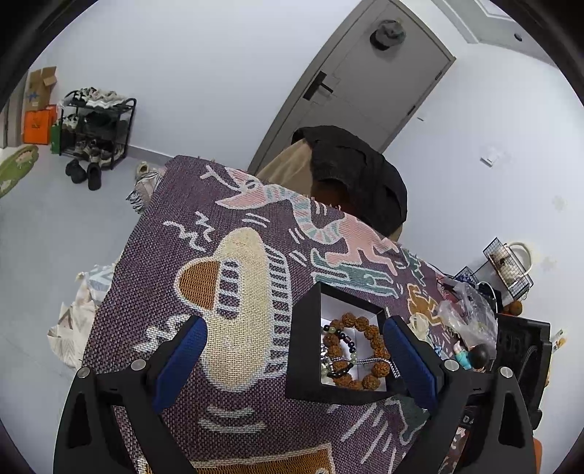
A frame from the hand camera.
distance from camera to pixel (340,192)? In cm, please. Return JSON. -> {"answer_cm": 70.9}
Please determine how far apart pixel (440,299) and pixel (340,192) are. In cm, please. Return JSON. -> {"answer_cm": 46.7}
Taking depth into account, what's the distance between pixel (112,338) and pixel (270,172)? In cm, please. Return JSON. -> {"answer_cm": 65.3}
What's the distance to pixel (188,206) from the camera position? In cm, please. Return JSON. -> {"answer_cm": 28.7}
